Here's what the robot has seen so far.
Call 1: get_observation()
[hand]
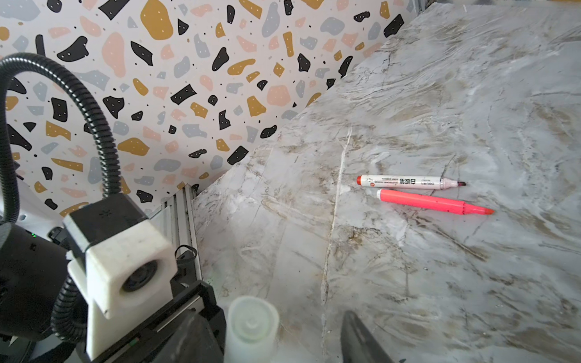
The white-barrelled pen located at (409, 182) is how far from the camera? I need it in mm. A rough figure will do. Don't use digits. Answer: Three hundred fifty-eight millimetres.
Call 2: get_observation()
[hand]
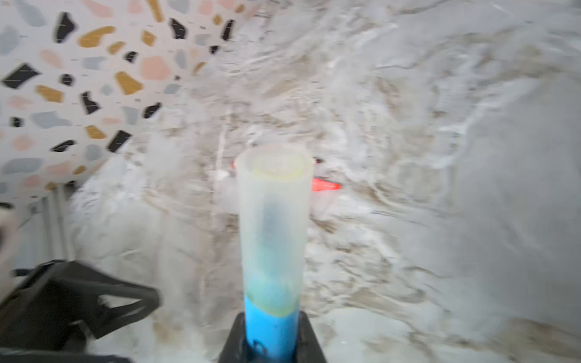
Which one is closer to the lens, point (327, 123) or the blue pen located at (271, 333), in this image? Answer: The blue pen located at (271, 333).
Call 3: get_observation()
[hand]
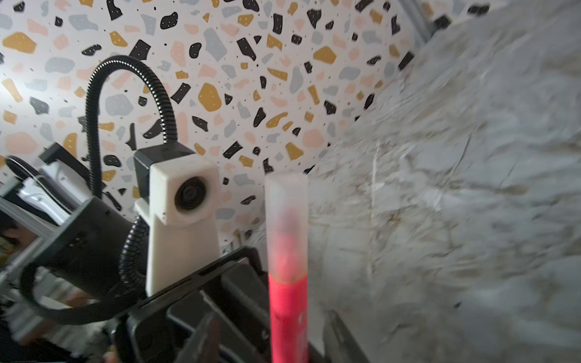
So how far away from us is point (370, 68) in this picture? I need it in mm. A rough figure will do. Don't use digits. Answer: Seven hundred forty-one millimetres.
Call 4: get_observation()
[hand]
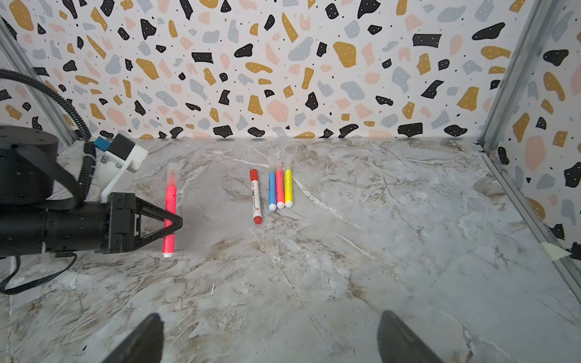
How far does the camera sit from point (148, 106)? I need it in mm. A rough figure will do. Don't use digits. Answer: Seven hundred twenty-five millimetres.
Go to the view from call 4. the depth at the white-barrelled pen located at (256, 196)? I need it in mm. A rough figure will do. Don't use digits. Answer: Five hundred twenty-four millimetres.
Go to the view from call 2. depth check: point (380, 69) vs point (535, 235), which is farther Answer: Point (380, 69).
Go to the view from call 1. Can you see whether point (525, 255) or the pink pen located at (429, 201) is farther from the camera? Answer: The pink pen located at (429, 201).
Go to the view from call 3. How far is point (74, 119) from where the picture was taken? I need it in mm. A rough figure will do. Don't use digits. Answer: Five hundred eighty-two millimetres.
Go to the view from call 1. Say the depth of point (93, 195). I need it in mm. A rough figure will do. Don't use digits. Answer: Five hundred eighty-four millimetres.
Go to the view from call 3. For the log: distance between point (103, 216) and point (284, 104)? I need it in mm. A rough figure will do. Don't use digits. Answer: Five hundred sixty-nine millimetres.
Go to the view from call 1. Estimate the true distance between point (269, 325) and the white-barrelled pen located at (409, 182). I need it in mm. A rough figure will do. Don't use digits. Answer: Three hundred twenty-five millimetres.
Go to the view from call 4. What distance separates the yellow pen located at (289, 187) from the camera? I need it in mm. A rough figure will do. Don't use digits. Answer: Five hundred thirty-six millimetres.
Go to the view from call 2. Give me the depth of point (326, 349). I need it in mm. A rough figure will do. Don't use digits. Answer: Two hundred fifty-eight millimetres.
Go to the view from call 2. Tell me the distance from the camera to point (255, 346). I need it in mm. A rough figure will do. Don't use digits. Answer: Seventy-two millimetres.
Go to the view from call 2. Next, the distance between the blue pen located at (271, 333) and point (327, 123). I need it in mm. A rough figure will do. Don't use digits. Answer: Three hundred twenty-seven millimetres.
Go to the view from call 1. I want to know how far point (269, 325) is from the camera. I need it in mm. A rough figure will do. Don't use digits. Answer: Seventy-eight millimetres.
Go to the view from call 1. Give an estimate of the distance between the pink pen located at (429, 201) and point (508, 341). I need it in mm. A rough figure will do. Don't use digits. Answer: One hundred thirty-nine millimetres.
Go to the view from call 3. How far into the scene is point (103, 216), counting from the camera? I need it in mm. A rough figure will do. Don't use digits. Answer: One hundred ninety-two millimetres.
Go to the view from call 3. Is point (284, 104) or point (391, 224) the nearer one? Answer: Point (391, 224).
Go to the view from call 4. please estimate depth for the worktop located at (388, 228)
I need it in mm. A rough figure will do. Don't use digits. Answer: Four hundred sixty-four millimetres.
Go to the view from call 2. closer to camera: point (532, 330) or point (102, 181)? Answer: Point (532, 330).
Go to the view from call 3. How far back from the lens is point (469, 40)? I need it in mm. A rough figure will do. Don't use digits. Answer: Five hundred fifty-two millimetres.
